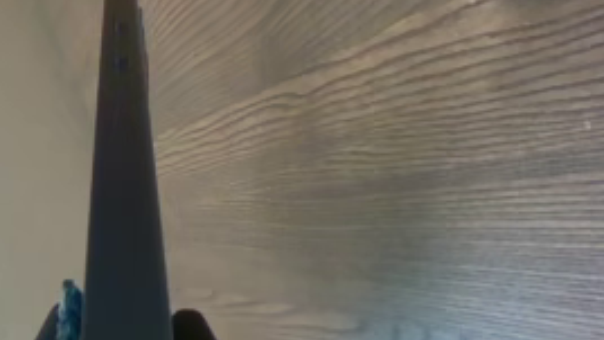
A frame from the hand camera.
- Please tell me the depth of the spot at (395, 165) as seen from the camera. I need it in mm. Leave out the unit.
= 410
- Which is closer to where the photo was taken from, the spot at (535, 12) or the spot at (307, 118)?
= spot at (535, 12)
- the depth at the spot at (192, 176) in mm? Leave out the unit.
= 669
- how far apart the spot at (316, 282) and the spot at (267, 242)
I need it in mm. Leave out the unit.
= 61
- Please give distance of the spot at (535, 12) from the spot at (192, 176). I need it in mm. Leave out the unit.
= 423
